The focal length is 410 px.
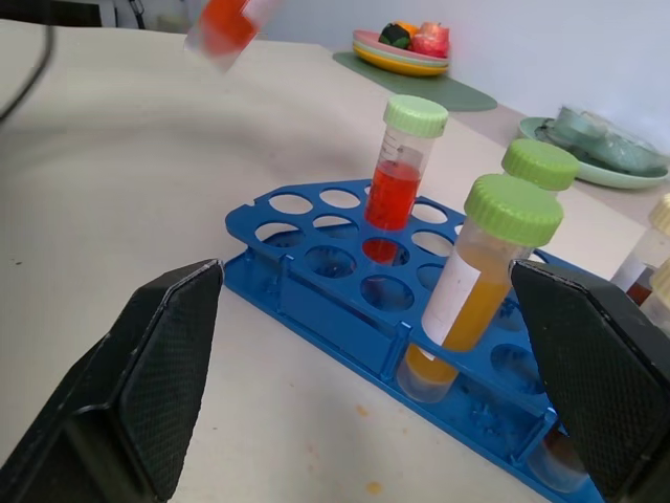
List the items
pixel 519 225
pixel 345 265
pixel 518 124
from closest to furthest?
pixel 519 225
pixel 345 265
pixel 518 124

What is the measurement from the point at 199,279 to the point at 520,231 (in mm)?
110

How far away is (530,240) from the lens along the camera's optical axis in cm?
14.3

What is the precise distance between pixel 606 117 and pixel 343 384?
0.622 m

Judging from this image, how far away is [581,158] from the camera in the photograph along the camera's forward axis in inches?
20.05

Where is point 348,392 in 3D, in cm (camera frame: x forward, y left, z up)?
(21.6, -0.9, -7.4)

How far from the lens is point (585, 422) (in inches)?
2.82

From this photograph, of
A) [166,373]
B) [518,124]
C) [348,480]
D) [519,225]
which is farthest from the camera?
[518,124]

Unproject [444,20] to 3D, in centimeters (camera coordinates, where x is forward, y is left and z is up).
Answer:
(79.4, -22.1, 44.5)

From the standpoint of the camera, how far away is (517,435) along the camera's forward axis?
0.197 m

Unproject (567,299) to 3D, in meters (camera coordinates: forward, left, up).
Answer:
(0.077, -0.045, -0.009)

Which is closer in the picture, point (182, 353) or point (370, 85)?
point (182, 353)

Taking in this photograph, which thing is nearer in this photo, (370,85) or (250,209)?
(250,209)

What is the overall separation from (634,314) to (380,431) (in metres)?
0.156

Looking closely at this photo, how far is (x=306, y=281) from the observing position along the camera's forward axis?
0.219m

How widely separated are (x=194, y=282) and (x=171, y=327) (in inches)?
0.51

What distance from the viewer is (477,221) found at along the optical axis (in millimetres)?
151

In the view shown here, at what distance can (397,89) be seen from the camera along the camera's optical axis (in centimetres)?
69.3

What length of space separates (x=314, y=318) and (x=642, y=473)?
17.0cm

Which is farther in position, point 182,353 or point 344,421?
point 344,421

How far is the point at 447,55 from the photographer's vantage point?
2.624 feet

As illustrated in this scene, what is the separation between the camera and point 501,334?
20.1 centimetres

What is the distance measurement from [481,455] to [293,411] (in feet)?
0.304
